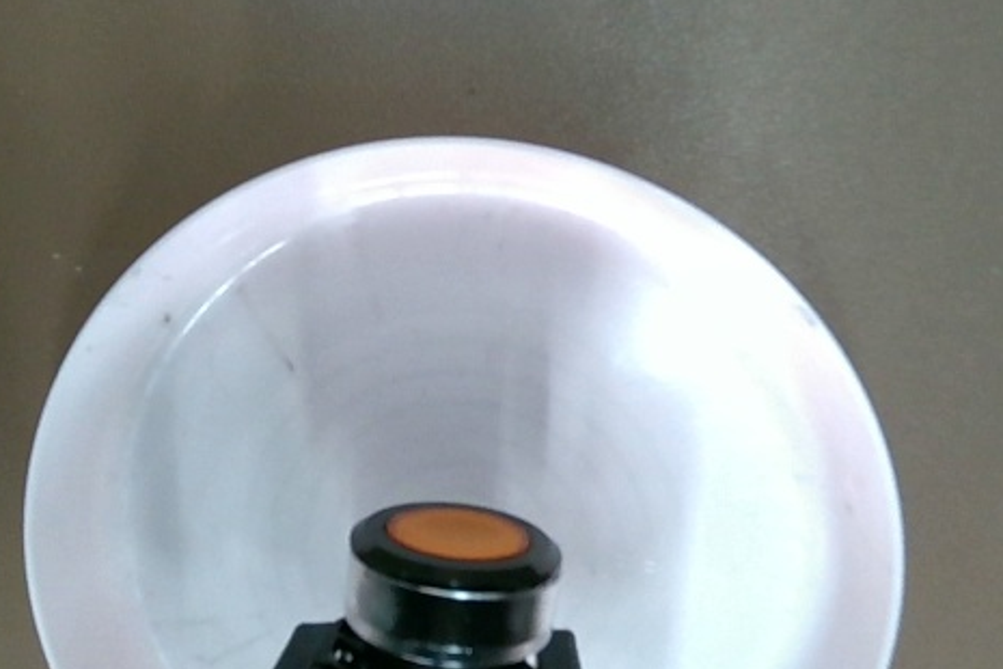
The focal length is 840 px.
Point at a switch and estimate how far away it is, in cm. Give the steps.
Position in the image: (447, 577)
Edges: (350, 581), (548, 592)
Apparent size = √((548 − 350)² + (592 − 581)²) = 198 px
Real size ≈ 3.0 cm
Distance from the camera = focal length × real size / apparent size = 840 × 3.0 / 198 = 12.7 cm
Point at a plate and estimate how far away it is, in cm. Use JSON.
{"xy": [706, 437], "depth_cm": 17.9}
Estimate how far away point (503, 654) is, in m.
0.12
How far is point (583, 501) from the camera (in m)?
0.19
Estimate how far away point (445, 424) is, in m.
0.18
